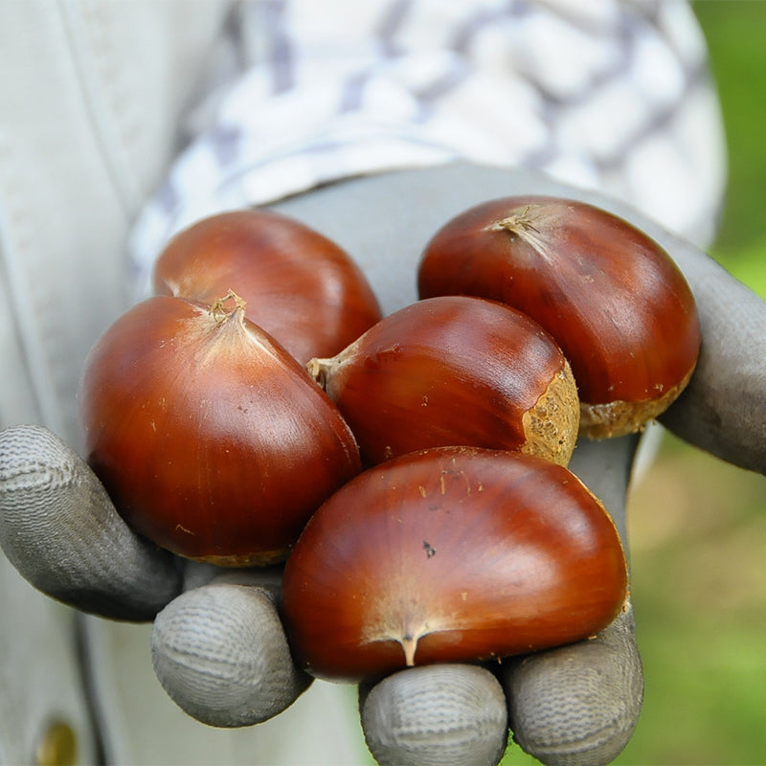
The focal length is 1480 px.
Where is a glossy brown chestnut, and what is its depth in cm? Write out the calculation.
Pixel: (451, 565)
Edges: (281, 597), (618, 536)
Span in pixels = sqrt((618 - 281)**2 + (597 - 536)**2) = 342 px
Real span ~ 4.3 cm
Depth = focal length * real span / span in pixels = 1480 * 4.3 / 342 = 18.6 cm
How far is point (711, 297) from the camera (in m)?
0.24
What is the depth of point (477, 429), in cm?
20.4
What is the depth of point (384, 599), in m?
0.18
